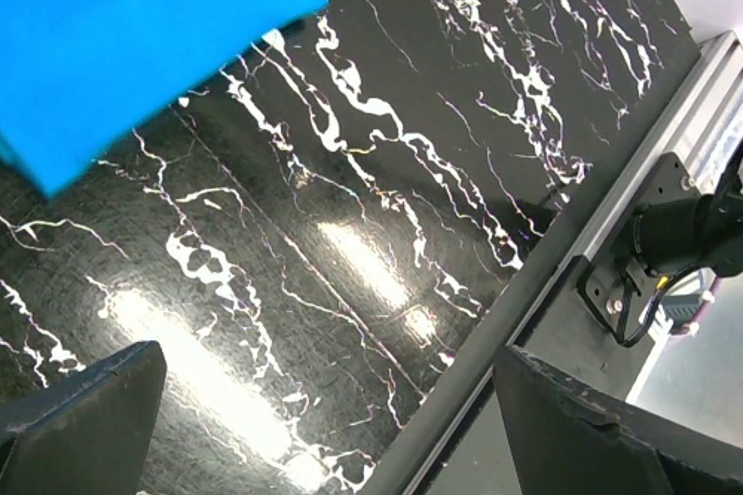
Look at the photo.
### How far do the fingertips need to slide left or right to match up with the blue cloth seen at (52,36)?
Looks like 147 millimetres to the left.

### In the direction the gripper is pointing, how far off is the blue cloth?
Estimated 209 millimetres.

